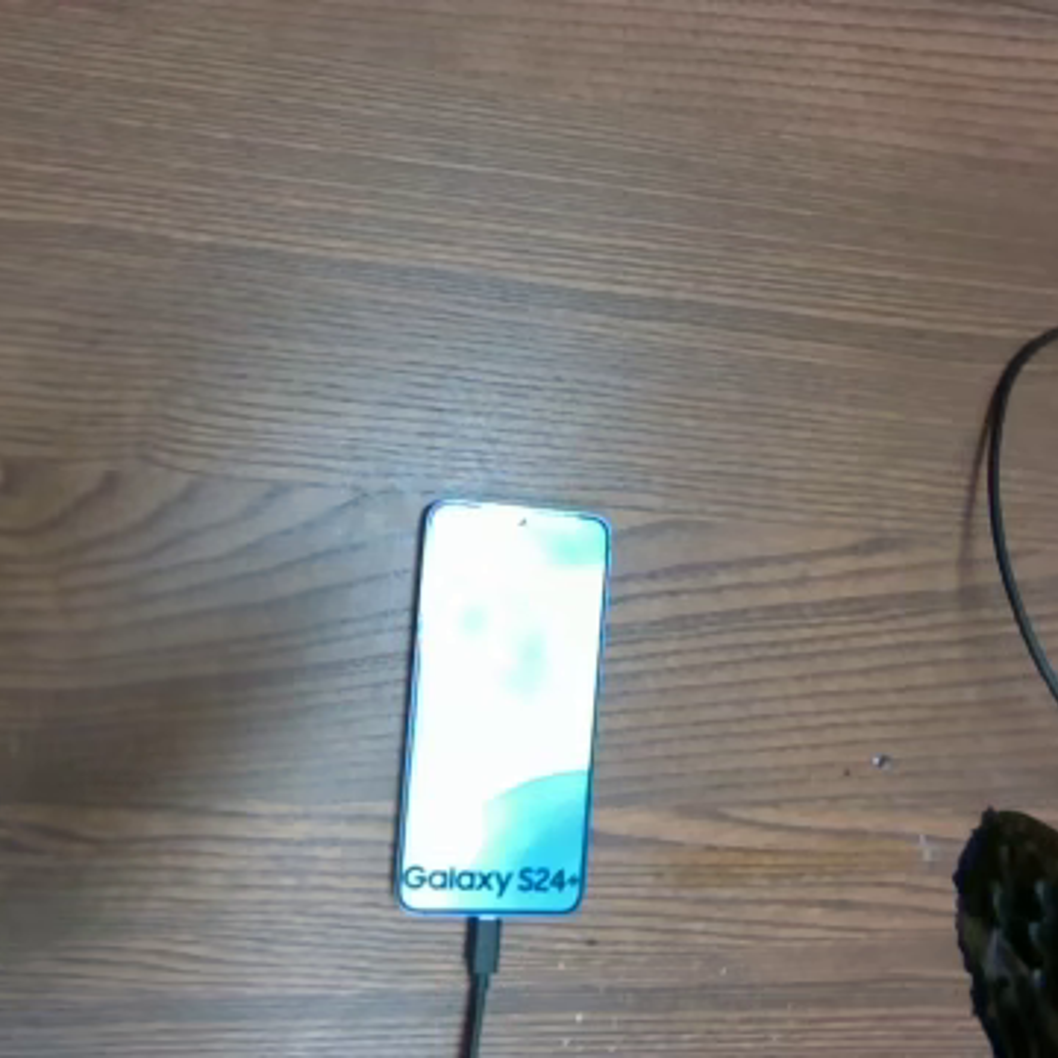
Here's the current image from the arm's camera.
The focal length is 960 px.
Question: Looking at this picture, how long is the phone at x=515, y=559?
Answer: About 15.8 centimetres

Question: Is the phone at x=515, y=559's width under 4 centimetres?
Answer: Nope

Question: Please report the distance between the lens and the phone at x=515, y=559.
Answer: About 37.4 centimetres

